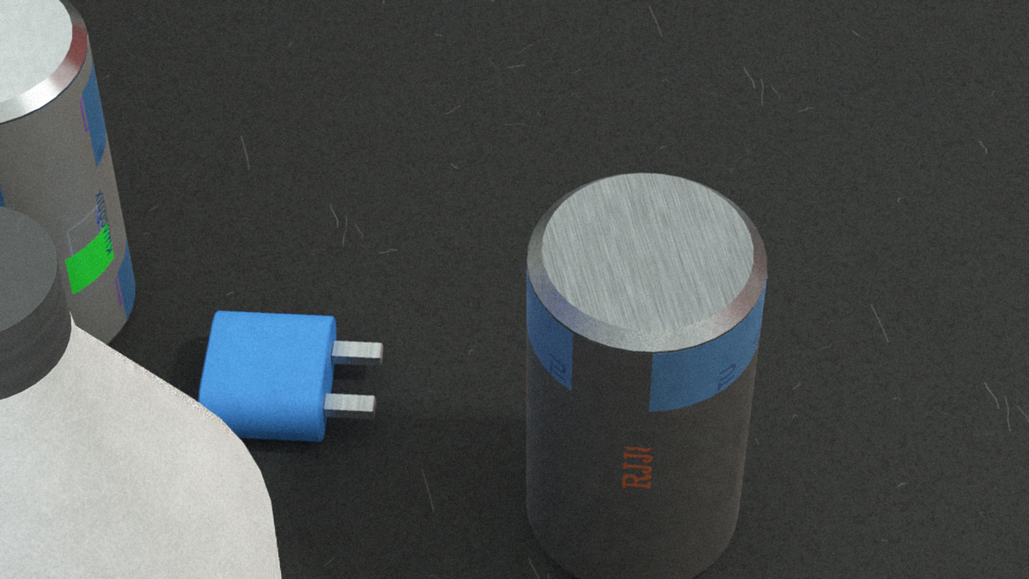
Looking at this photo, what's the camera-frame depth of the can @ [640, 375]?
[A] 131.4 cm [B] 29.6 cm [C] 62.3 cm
C

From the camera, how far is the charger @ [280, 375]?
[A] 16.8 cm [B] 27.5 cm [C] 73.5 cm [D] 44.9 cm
C

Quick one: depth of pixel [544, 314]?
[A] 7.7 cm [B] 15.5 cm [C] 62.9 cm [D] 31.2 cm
C

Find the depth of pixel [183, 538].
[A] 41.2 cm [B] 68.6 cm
A

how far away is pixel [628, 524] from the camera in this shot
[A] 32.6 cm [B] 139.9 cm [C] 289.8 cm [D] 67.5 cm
D

